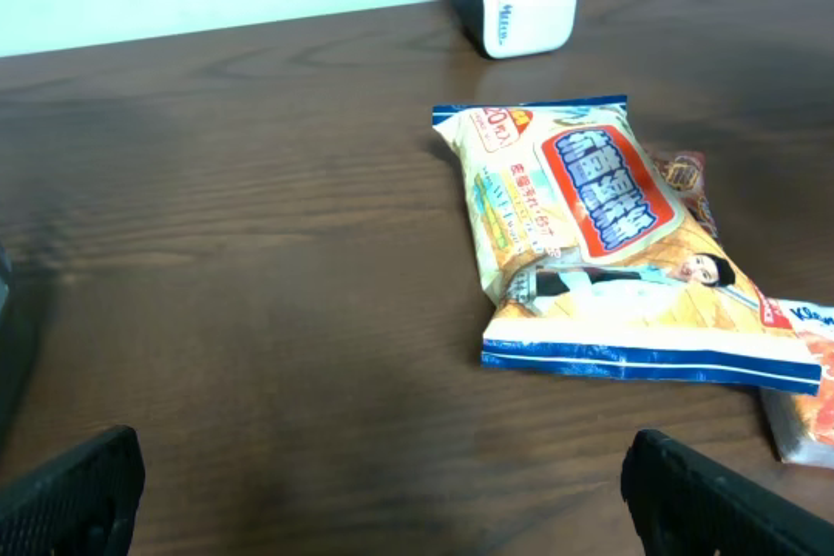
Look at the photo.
> Estimate how much forward motion is left before the fingertips draw level with the yellow snack bag located at <624, 295>. I need it in m.
I'd say 0.114 m.
> Identify whether the yellow snack bag located at <624, 295> is left or right of the gripper in the image.
Easy: right.
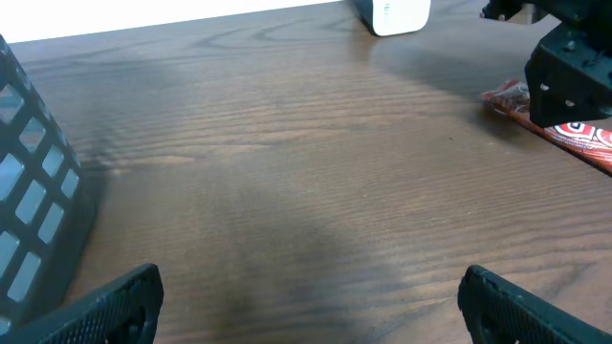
> Estimate how much forward motion is left before the fingertips draw level with the orange-red snack wrapper located at <585, 139>. I need it in m.
I'd say 0.199 m.
> Identify whether the orange-red snack wrapper located at <585, 139> is left or right of the gripper in the image.
Easy: right.
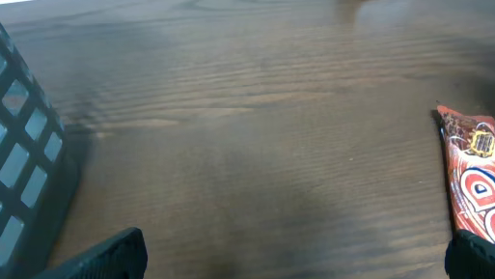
> Estimate how much forward motion is left before the fingertips draw level with the orange-red snack wrapper located at <487, 210>. I need it in m.
I'd say 0.100 m.
> Identify whether the orange-red snack wrapper located at <487, 210> is left or right of the gripper in the image.
Easy: right.
